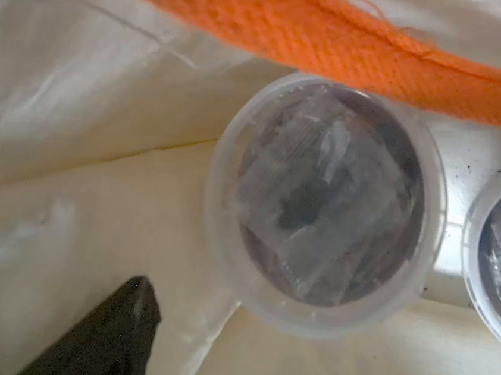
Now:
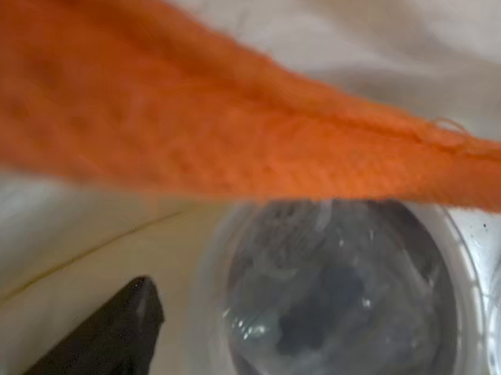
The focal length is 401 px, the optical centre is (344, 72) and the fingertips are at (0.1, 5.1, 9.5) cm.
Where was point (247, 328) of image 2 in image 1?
[254, 208]
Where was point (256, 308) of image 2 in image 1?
[261, 193]
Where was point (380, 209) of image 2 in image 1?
[364, 114]
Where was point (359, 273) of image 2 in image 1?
[345, 163]
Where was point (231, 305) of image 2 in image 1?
[241, 191]
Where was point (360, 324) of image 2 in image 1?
[345, 204]
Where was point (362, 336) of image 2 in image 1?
[347, 213]
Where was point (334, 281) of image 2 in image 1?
[325, 172]
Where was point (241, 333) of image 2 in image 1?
[249, 212]
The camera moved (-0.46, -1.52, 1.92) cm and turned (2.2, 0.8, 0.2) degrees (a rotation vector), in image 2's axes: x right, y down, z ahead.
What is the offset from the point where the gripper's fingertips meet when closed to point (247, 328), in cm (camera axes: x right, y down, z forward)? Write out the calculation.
In image 1: (254, 208)
Lens distortion: small
Without the rotation = (254, 208) rotated by (-2.2, -0.8, -0.2) degrees = (247, 226)
Disparity in y = 226 - 328 = -102 px
Pixels from centre = 226 - 72 = 154 px
Depth = (focal length * move down - pixels from centre * move ahead) / disparity = (401 * (-1.52) - 154 * 1.92) / (-102) = (-609.52 - 295.68) / (-102) = -905.2 / (-102) = 8.9 cm
Right of the camera ~ -2.2 cm
Down from the camera ~ 5.3 cm
Offset = (right, down, depth) - fingertips = (-2.2, 5.3, 8.9) - (0.1, 5.1, 9.5) = (-2.3, 0.2, -0.6) cm
Between the fingers? maybe
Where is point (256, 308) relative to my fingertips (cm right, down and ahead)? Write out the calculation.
In image 1: (261, 193)
Lens distortion: small
Without the rotation = (261, 193) rotated by (-2.2, -0.8, -0.2) degrees = (255, 211)
Disparity in y = 211 - 308 = -97 px
Pixels from centre = 211 - 72 = 139 px
Depth = (focal length * move down - pixels from centre * move ahead) / disparity = (401 * (-1.52) - 139 * 1.92) / (-97) = (-609.52 - 266.88) / (-97) = -876.4 / (-97) = 9.0 cm
Right of the camera ~ -2.0 cm
Down from the camera ~ 5.0 cm
Offset = (right, down, depth) - fingertips = (-2.0, 5.0, 9.0) - (0.1, 5.1, 9.5) = (-2.1, -0.1, -0.5) cm
Between the fingers? maybe
